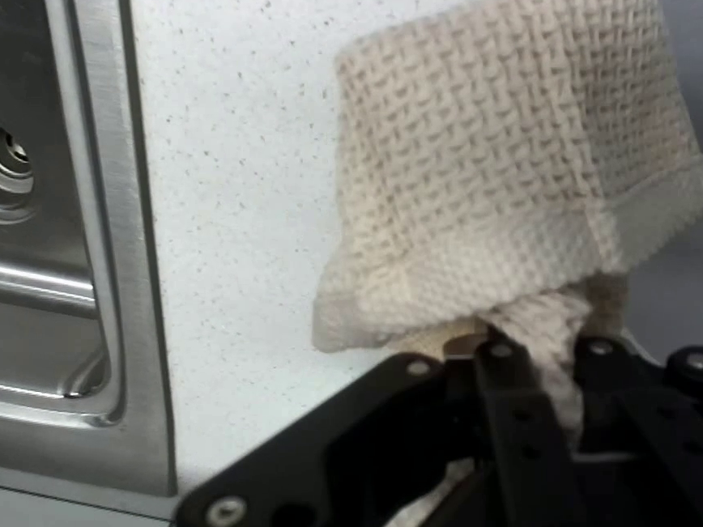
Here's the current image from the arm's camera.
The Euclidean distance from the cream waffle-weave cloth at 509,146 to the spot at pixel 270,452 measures 3.1 inches.
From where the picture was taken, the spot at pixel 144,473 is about 21.0 inches away.
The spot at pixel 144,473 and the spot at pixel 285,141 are 13.5 inches apart.
